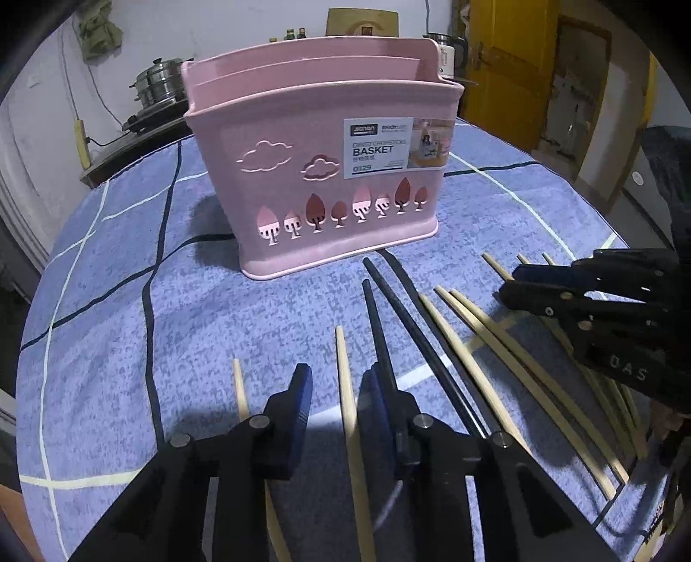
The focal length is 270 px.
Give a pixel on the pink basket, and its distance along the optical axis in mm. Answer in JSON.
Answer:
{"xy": [320, 173], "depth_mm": 123}

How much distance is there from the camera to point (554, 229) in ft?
0.62

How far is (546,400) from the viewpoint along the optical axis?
4.25 inches

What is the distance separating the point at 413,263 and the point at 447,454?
0.12m

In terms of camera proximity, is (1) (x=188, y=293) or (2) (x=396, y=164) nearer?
(2) (x=396, y=164)

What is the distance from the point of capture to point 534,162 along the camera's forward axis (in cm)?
27.0

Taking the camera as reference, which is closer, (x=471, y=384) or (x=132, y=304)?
(x=471, y=384)

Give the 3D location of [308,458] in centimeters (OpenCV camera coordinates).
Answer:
(-1.5, 7.0, 10.4)

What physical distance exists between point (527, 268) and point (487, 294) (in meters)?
0.04

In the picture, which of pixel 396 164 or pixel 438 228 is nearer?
pixel 396 164

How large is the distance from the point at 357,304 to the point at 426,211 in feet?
0.28

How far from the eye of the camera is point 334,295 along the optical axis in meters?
0.15

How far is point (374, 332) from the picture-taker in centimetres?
13.9

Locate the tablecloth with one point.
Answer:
(108, 303)

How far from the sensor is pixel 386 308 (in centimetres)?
14.6

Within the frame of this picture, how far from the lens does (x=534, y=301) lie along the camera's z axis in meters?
0.12

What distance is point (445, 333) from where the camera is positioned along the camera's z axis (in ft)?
0.44

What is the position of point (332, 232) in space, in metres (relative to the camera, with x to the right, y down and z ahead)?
(-0.006, -0.043, 0.159)

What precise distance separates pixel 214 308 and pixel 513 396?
17.7 centimetres
